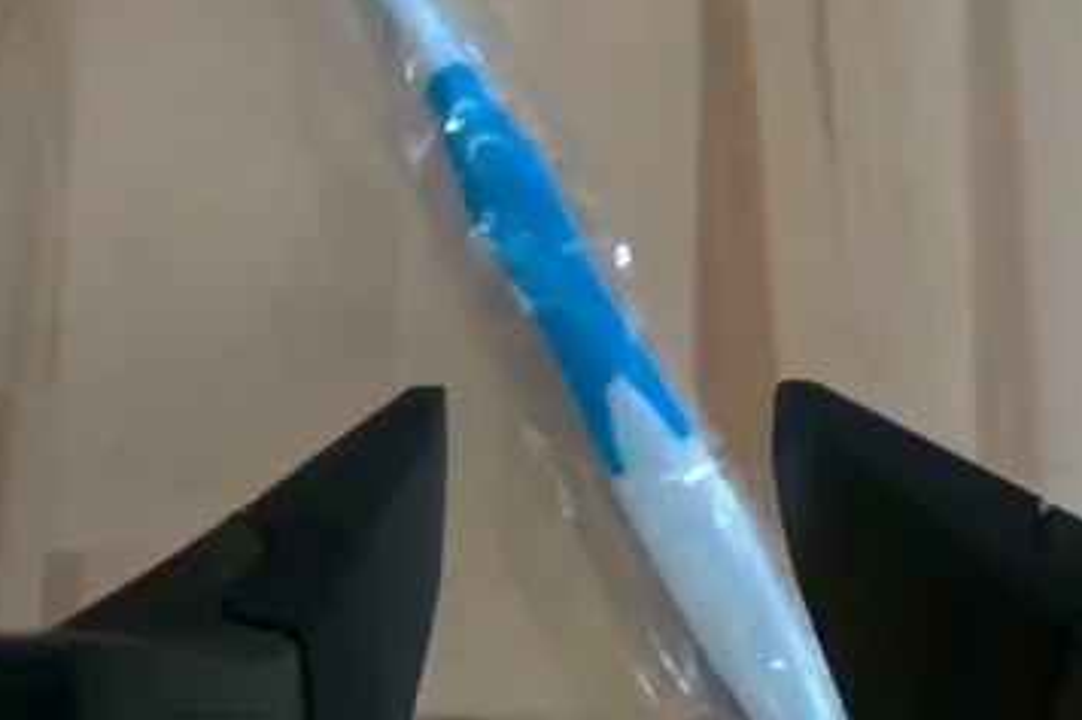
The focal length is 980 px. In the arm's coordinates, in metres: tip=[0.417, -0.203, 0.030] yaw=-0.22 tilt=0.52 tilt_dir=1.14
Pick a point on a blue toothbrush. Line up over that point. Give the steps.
Blue toothbrush: at (530, 265)
Going straight down, the gripper lands at: (583, 409)
Offset right in the picture ≈ -0.008 m
Offset up in the picture ≈ 0.020 m
Picture right, in the arm's axes = (cos(yaw), sin(yaw)) = (cos(-0.22), sin(-0.22)) = (0.976, -0.218)
Picture up, in the arm's axes = (-sin(yaw), cos(yaw)) = (0.218, 0.976)
Move = offset right · picture right + offset up · picture up = -0.008 · (0.976, -0.218) + 0.020 · (0.218, 0.976) = (-0.003, 0.021) m
New position = tip + move = (0.417, -0.203) + (-0.003, 0.021) = (0.414, -0.182) m
Distance to move = √((-0.003)² + 0.021²) = 0.021 m
Lined up before the move (within 0.02 m)? 0.021 ≥ 0.02, so no
